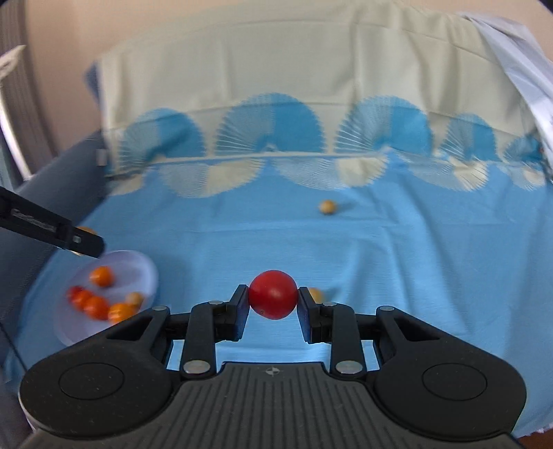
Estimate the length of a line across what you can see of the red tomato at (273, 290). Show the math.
Real span ≈ 2.6 cm
Endpoints: (273, 270), (273, 319)
Span in pixels = 319 - 270 = 49 px
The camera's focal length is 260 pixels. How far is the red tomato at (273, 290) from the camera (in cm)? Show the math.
Distance from the camera = focal length * real span / span in pixels = 260 * 2.6 / 49 = 13.8 cm
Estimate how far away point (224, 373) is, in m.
0.055
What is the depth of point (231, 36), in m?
0.484
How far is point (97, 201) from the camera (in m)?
0.589
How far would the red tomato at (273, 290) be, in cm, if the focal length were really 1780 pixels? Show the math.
Distance from the camera = focal length * real span / span in pixels = 1780 * 2.6 / 49 = 94.4 cm
